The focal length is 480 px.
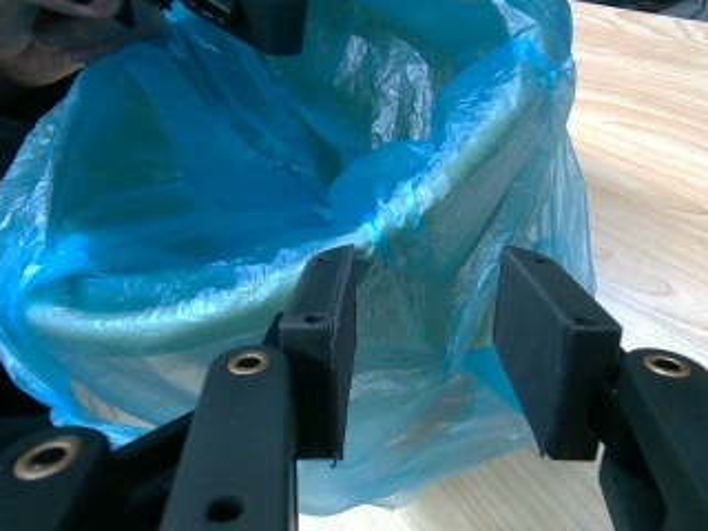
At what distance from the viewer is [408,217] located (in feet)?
0.316

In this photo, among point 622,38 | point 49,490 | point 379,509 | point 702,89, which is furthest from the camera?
point 622,38

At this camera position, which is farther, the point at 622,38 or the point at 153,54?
the point at 622,38

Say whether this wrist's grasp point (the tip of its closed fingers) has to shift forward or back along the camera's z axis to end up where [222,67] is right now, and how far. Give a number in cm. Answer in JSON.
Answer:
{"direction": "forward", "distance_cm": 12.2}

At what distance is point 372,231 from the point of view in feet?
0.320

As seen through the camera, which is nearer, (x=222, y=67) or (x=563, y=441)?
(x=563, y=441)

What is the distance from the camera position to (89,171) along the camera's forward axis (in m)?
0.195

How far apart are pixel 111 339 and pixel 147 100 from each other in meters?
0.141

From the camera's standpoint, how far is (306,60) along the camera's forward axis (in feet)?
0.764

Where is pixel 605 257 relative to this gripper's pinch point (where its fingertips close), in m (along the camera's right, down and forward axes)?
(0.147, -0.011, 0.188)

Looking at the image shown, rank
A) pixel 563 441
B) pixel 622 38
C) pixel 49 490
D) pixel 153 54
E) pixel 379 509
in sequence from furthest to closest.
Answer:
pixel 622 38
pixel 379 509
pixel 153 54
pixel 563 441
pixel 49 490

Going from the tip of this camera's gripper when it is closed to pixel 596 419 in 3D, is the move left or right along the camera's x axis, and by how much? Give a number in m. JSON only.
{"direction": "right", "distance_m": 0.022}

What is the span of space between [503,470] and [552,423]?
19.9 cm

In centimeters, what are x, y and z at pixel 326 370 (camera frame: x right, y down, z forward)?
(-0.4, 1.6, 7.2)

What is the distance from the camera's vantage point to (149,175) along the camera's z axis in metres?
0.213

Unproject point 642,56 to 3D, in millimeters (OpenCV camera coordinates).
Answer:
(250, -181, 399)

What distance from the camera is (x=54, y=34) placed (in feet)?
0.662

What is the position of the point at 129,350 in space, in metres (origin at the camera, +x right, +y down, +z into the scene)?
(-0.055, 0.021, 0.120)

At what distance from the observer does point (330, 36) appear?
0.222 m

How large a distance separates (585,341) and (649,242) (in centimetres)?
27.4

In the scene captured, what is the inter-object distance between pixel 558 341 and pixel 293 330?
0.133 ft

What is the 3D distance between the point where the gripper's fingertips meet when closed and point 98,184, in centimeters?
14.9

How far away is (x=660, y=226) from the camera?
0.979 ft

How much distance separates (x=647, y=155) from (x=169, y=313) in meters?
0.350

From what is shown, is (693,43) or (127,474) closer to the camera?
(127,474)

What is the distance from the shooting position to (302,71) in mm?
236

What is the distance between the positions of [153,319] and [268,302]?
0.028m
